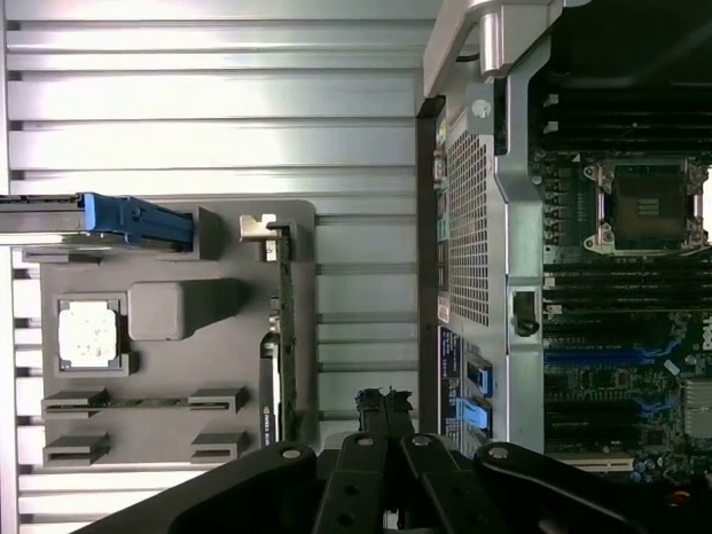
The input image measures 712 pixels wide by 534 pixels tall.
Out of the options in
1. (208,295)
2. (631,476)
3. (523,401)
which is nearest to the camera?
(523,401)

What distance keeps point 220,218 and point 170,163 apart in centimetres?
6.2

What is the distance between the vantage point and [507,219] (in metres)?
0.20

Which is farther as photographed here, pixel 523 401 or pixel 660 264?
pixel 660 264

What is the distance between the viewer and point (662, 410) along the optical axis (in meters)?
0.35

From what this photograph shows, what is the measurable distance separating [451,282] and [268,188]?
0.17 metres

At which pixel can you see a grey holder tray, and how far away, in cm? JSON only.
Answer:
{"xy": [166, 366], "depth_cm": 36.0}

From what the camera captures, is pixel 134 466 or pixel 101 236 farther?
pixel 134 466

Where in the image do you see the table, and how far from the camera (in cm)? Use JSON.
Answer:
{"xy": [223, 109], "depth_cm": 36.6}

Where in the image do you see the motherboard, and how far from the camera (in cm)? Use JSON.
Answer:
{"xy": [636, 314], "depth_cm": 35.0}

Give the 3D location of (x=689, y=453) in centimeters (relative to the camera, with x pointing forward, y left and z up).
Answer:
(35.2, -26.6, -14.8)

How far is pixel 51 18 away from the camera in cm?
36.8

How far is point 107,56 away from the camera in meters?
0.37

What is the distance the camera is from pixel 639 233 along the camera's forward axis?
349mm

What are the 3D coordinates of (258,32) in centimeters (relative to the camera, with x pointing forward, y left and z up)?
(36.6, 7.9, 19.0)

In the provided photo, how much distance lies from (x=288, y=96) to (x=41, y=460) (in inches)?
14.16

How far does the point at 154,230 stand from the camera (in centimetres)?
26.2

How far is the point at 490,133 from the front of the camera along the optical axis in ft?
0.70

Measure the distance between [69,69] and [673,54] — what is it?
451 millimetres

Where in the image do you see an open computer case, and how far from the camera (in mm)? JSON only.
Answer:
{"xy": [475, 221], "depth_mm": 248}

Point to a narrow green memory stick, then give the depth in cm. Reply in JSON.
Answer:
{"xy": [137, 402], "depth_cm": 34.5}

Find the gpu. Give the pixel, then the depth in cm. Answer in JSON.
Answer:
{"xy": [286, 336], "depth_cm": 29.8}

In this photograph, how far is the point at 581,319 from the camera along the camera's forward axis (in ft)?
1.14
